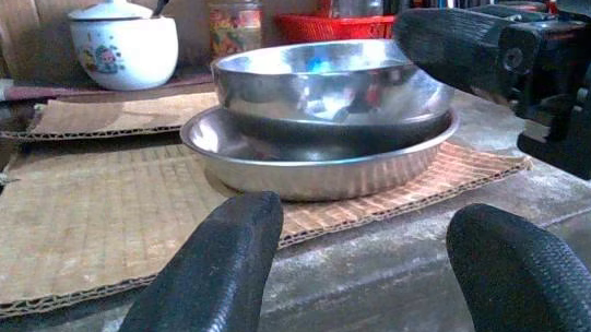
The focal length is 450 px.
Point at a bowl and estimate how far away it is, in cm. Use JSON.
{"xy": [314, 93], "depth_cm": 21.3}
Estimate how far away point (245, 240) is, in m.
0.076
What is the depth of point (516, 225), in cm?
8.6
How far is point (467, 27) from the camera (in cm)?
15.8
